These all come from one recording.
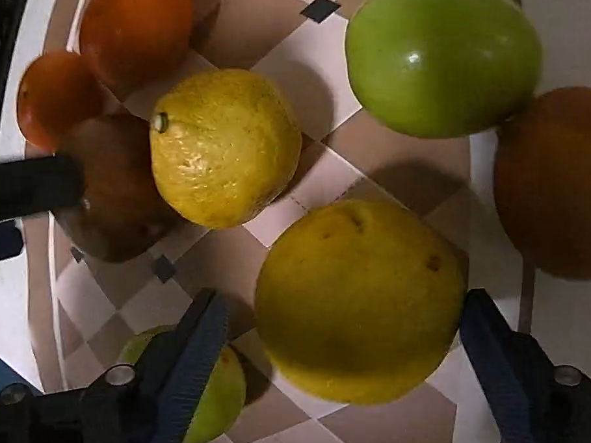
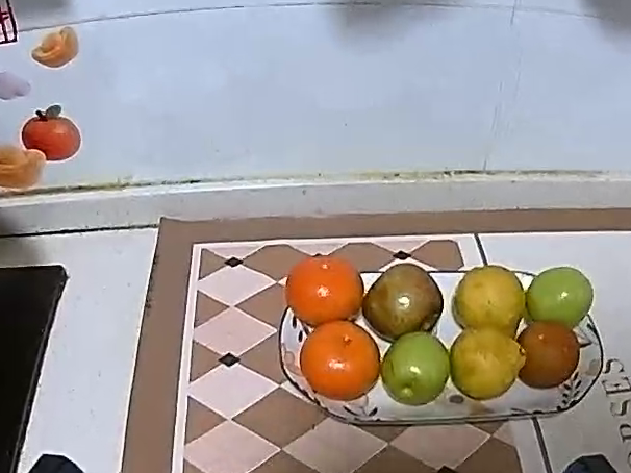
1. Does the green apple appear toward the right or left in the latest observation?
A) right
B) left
A
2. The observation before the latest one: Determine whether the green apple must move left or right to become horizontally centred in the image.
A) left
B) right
A
